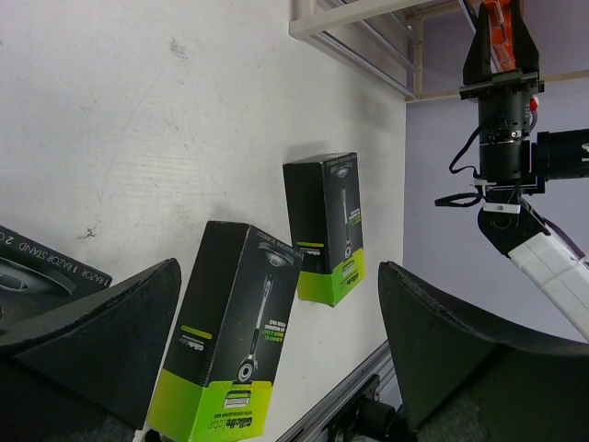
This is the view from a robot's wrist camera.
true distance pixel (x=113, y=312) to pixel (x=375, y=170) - 62.7 centimeters
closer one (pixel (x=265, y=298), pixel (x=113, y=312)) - pixel (x=113, y=312)
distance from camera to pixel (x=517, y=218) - 42.4 centimeters
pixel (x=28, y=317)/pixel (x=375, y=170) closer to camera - pixel (x=28, y=317)
